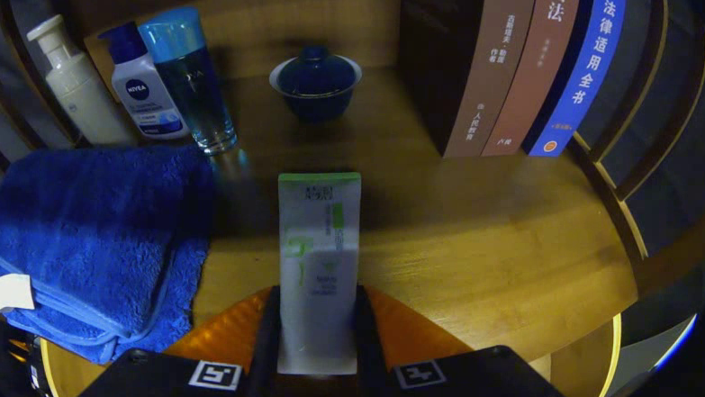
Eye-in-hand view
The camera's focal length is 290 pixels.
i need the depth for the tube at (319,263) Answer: 4.7 in
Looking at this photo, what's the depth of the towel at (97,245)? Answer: 4.2 in
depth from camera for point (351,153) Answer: 9.0 in
